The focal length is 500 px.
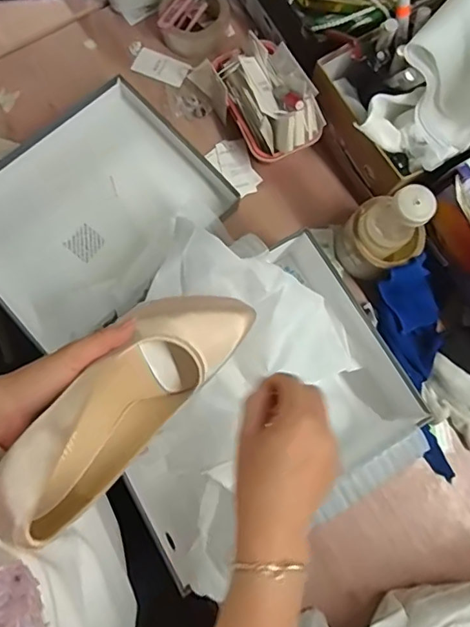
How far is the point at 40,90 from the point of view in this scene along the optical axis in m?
0.669

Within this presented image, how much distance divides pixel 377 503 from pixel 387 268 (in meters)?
0.278

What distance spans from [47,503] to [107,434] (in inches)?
2.47

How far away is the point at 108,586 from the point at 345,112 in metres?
0.557

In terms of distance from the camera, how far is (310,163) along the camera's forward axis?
0.661m

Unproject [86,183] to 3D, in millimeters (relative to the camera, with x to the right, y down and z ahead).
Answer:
(-202, -179, 651)

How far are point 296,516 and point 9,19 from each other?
2.459ft

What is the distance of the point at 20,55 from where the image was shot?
26.48 inches

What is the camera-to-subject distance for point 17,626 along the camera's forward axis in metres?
0.273

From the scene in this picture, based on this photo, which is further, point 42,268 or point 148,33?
point 148,33

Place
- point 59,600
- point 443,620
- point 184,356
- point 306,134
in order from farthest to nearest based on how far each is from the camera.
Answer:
point 306,134 → point 443,620 → point 184,356 → point 59,600

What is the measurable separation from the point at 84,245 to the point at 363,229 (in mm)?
353

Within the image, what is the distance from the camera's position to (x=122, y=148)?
65.5 cm

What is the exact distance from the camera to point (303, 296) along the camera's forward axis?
0.552 m

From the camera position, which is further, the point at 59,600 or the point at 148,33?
the point at 148,33

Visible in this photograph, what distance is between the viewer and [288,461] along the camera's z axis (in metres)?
0.376

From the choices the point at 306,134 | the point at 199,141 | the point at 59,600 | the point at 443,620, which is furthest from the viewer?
the point at 199,141

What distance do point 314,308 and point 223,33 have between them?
41.4 cm

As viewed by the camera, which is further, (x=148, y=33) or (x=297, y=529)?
(x=148, y=33)

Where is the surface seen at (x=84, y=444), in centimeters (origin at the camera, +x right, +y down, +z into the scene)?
(-11.6, 9.6, 40.2)

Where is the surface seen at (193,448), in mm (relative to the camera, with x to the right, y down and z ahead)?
(-47, 142, 584)

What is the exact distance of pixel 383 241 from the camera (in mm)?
566

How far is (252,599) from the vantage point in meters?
0.373
